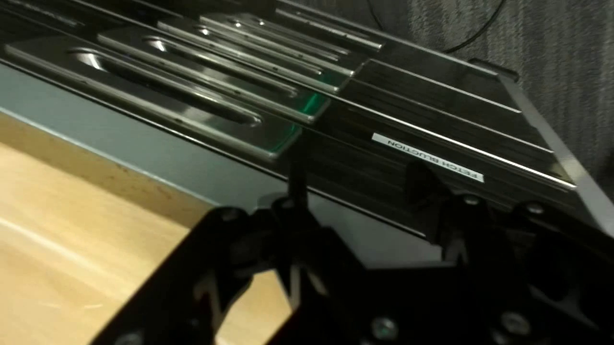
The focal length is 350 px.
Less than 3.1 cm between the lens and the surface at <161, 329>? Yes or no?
No
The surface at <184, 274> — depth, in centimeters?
9.0 cm
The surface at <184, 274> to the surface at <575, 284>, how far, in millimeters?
112 mm
